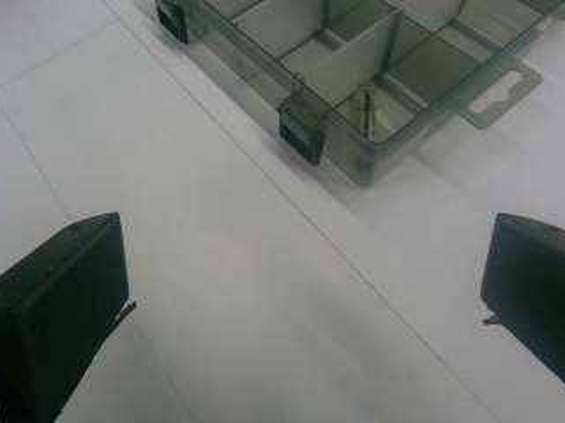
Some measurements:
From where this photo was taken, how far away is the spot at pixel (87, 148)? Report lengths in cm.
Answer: 20.8 cm.
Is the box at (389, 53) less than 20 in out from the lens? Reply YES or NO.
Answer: YES.
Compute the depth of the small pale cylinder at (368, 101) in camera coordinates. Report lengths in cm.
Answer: 20.7 cm.
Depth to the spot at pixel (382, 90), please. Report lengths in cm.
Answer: 21.4 cm.
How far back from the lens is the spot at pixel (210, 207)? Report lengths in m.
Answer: 0.191 m.
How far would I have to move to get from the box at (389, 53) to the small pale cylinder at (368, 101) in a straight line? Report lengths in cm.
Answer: 2.7 cm.
